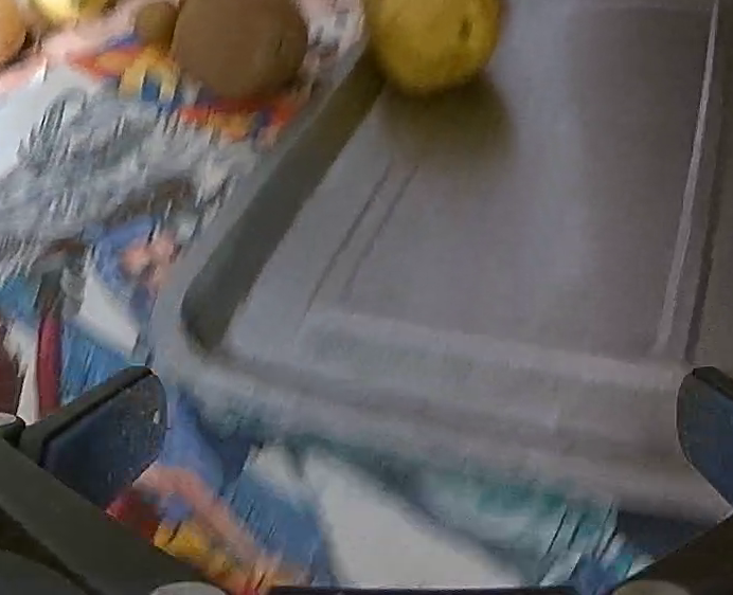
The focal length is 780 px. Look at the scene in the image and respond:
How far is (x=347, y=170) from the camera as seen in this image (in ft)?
0.974

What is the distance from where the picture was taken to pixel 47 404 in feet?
0.784

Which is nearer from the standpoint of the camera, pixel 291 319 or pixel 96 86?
pixel 291 319

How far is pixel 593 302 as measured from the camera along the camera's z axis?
23.3 centimetres

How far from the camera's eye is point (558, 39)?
1.080ft

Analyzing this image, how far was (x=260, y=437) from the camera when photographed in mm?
228

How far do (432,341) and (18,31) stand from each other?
12.09 inches

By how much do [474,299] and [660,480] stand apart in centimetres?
8.6

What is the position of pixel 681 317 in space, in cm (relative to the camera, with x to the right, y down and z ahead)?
(9.2, 0.7, 22.0)

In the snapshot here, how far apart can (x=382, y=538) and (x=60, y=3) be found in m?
0.345

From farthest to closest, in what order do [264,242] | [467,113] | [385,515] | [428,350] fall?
[467,113], [264,242], [428,350], [385,515]

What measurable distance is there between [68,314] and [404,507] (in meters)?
0.134

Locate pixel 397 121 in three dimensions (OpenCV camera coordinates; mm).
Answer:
(12, -70, 312)

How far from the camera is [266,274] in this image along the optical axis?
26.8cm

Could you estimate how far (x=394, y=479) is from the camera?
21.1 cm

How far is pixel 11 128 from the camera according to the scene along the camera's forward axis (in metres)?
0.346

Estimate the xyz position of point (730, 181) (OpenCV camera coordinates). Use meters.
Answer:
(0.124, -0.037, 0.250)

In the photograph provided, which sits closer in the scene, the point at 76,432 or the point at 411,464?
the point at 76,432

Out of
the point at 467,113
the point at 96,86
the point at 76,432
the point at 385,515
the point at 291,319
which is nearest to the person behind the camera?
the point at 76,432

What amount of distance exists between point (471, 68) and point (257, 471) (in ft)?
0.576

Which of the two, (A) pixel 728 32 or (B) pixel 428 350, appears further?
(A) pixel 728 32

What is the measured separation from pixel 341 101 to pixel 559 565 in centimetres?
20.5

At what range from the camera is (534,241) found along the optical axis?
0.835 ft
